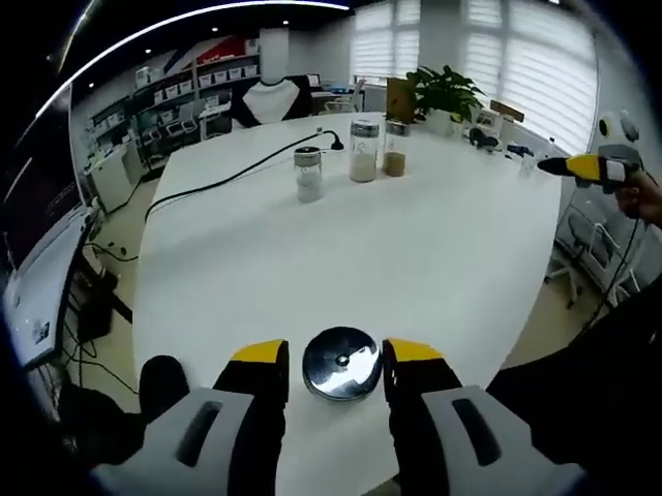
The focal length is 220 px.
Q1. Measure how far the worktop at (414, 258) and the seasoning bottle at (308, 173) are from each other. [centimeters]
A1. 21.3 cm

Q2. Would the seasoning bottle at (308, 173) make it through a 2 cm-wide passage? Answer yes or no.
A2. No

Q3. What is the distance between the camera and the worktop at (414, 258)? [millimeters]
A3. 281 mm

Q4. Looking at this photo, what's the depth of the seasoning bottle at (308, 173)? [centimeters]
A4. 34.2 cm

